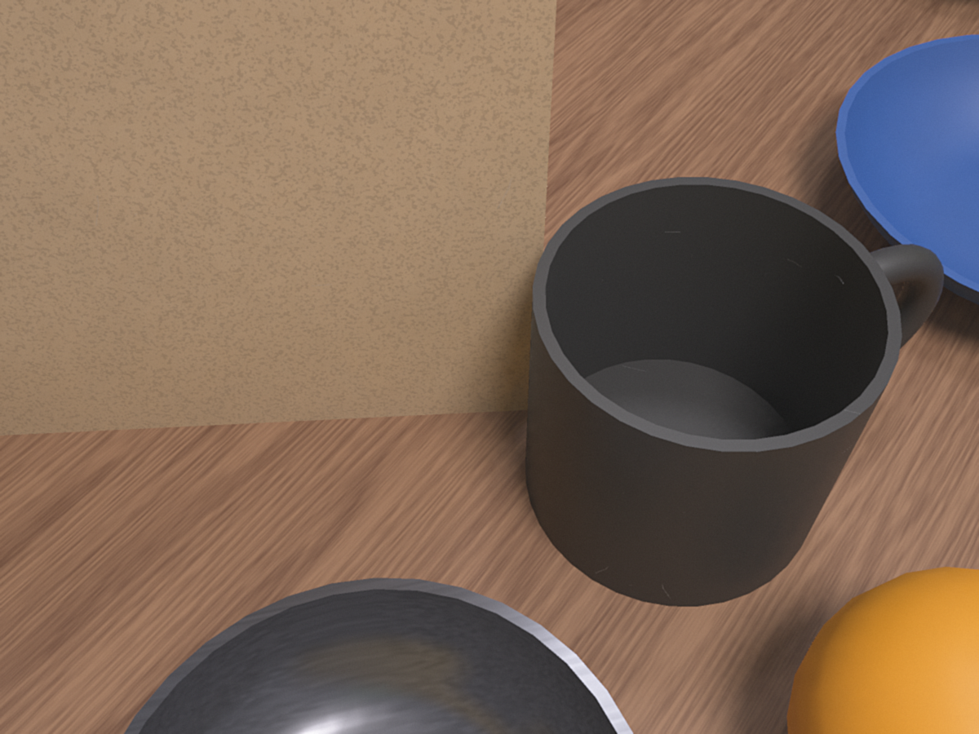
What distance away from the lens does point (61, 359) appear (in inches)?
10.80

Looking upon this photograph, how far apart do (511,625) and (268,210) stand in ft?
0.38

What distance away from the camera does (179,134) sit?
215 millimetres

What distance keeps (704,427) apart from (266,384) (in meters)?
0.13

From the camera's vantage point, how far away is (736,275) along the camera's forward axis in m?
0.28

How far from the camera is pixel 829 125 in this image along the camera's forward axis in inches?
15.36

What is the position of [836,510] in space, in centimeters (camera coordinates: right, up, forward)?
(10.1, -4.2, 28.4)

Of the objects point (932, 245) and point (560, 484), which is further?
point (932, 245)

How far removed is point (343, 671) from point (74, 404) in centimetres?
11.9

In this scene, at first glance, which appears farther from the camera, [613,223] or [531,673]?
[613,223]

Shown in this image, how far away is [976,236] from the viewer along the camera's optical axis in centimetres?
34.6

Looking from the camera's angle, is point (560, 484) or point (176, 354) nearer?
point (560, 484)

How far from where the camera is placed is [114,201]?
0.754 ft

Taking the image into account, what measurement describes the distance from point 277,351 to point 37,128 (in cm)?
8.9

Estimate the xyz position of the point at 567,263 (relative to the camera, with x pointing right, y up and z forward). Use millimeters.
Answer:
(20, 27, 253)

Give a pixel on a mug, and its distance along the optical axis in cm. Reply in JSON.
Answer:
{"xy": [710, 359], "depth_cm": 30.8}

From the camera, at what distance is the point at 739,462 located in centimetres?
20.8

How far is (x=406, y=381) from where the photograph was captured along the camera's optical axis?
29.1cm
